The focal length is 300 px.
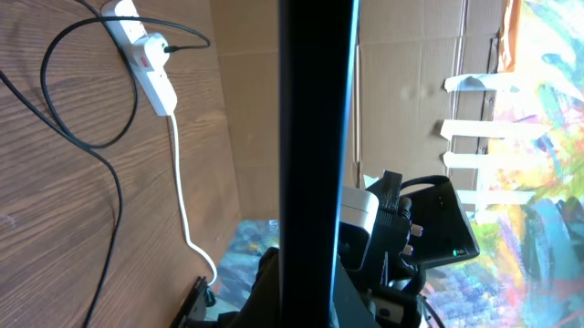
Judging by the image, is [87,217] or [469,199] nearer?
[87,217]

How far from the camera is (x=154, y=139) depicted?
1.884 feet

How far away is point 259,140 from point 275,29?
360 mm

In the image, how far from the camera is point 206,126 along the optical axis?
828 millimetres

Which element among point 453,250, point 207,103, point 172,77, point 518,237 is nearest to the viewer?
point 453,250

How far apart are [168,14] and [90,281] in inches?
21.58

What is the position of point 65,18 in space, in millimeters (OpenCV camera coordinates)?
(-297, -191, 383)

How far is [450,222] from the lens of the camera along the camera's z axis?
219 mm

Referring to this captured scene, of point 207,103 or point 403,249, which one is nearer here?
point 403,249

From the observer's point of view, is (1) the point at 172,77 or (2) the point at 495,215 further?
(2) the point at 495,215

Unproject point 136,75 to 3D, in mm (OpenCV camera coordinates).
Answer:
(-275, -158, 519)

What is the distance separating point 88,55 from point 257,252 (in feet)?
3.031

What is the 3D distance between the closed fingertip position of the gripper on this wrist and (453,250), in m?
0.175

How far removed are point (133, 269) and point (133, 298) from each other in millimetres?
48

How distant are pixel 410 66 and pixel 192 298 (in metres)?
0.873

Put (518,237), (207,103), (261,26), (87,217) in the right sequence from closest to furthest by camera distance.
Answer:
(87,217), (207,103), (261,26), (518,237)

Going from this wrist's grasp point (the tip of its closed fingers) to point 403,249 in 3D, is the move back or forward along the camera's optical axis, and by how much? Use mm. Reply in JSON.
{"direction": "forward", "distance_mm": 132}

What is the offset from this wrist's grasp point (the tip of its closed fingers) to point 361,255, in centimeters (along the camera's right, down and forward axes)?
(3.8, 1.5, 6.2)

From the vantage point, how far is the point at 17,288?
31.1 cm

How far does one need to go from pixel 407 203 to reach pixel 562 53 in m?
1.025

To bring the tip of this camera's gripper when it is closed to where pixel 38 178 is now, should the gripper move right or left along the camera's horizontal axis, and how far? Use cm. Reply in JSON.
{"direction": "left", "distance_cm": 29.1}

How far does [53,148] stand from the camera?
35.8cm

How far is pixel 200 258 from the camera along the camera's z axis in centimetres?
74.6

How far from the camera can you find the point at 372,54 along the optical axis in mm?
903

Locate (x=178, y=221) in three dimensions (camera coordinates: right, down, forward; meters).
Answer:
(-0.250, 0.125, 0.647)

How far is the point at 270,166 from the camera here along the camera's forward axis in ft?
3.467

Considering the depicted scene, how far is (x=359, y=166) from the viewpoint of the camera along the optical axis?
1015 mm
